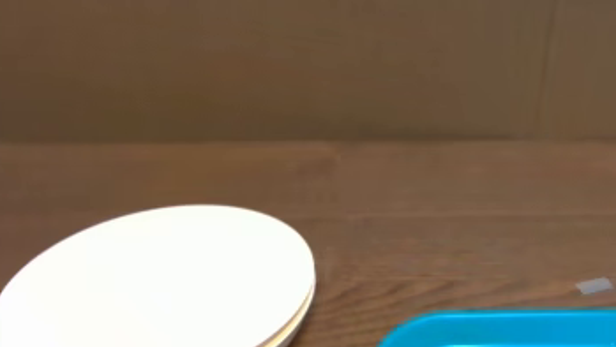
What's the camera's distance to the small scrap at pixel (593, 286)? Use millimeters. 367
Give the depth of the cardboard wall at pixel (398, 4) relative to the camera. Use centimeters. 56
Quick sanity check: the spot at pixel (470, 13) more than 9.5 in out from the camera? Yes
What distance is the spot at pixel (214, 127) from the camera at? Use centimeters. 66
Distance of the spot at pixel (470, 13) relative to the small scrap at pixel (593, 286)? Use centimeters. 30
